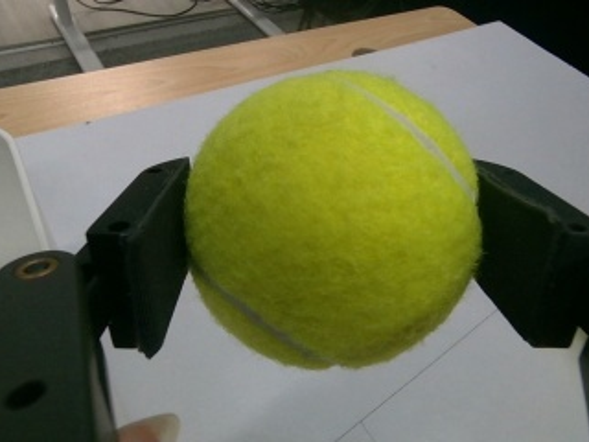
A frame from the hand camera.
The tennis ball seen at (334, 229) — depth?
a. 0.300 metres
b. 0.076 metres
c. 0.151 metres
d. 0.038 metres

b

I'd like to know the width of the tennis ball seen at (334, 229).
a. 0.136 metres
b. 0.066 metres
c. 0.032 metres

b

